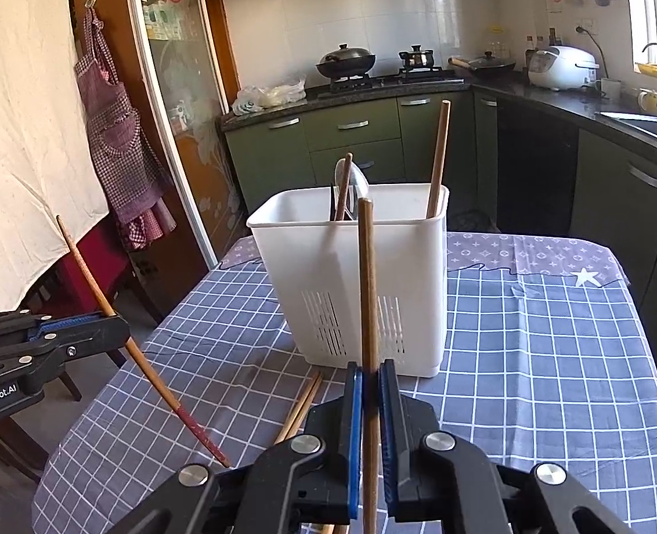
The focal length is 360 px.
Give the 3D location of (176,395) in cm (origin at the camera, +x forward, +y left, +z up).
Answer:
(34.4, 16.7, -13.5)

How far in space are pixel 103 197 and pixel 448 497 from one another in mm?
1442

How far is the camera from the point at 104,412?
33.7 cm

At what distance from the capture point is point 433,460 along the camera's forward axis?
7.1cm

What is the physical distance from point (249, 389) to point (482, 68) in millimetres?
1926

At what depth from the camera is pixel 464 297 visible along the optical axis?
378 mm

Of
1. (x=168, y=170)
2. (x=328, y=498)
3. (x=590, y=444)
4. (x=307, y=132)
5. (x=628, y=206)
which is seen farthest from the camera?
(x=307, y=132)

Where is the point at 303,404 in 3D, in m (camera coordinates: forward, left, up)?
(0.301, 0.024, -0.122)

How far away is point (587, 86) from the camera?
1.13 m

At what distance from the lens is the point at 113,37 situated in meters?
0.95

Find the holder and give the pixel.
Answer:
(350,266)

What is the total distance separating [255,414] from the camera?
12.02 inches

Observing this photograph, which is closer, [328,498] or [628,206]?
[328,498]

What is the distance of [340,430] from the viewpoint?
3.36 inches

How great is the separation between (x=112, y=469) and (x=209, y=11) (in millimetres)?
2168

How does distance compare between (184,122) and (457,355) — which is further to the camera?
(184,122)

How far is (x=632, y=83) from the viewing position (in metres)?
0.94

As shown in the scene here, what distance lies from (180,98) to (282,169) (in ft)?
2.21
